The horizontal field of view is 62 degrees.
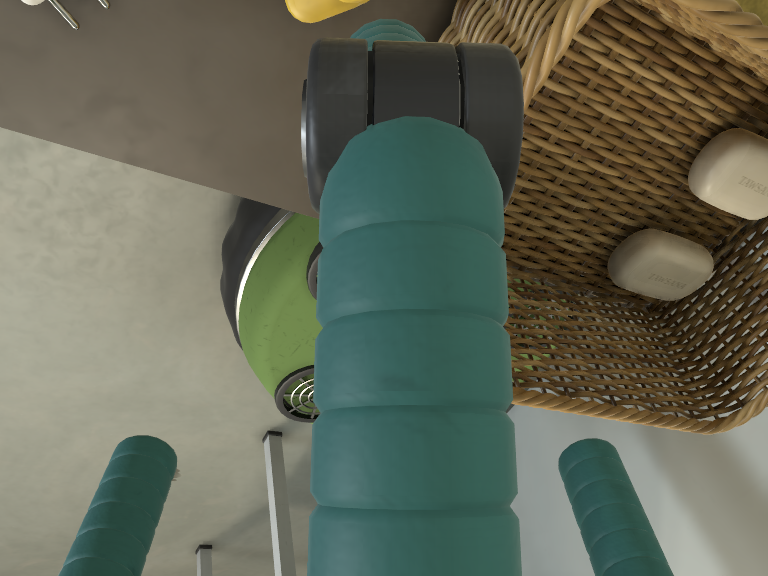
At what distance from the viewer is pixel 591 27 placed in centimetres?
37.8

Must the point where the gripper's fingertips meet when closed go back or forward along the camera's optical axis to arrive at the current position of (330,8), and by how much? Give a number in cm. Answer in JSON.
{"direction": "forward", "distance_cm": 18.1}

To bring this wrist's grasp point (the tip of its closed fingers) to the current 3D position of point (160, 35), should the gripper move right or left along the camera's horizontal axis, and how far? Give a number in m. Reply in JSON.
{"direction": "left", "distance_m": 0.116}

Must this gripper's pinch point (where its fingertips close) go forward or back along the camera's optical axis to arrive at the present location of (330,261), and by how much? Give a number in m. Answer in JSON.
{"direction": "back", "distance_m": 0.087}

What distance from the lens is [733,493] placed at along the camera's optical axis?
3.489 feet

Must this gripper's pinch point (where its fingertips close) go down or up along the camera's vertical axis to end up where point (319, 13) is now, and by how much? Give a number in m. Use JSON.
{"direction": "up", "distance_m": 0.148}

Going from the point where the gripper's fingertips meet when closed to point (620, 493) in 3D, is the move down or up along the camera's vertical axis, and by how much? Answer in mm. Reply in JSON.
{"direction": "down", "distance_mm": 29}

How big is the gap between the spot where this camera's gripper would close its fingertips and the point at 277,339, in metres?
0.785

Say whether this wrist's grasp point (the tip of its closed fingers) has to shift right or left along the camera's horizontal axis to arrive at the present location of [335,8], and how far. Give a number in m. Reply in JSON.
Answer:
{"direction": "left", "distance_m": 0.022}

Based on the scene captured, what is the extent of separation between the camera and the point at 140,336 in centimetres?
115.3

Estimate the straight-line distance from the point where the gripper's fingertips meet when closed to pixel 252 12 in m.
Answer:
0.272

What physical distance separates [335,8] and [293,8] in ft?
0.067

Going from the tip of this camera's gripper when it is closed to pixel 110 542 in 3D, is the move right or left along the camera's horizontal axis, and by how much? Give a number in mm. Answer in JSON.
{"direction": "left", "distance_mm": 49}

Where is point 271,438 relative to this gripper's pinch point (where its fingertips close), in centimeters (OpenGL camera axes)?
(-24.8, -32.1, -128.1)

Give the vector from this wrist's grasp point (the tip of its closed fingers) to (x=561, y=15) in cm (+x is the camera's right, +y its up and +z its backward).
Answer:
(7.0, 11.7, -11.1)

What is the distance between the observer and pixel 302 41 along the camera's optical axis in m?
0.355

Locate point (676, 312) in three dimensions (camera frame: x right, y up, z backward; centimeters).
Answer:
(25.9, -2.2, -56.3)

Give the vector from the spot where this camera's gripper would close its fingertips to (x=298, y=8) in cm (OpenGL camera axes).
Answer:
(-3.9, 14.9, -17.8)
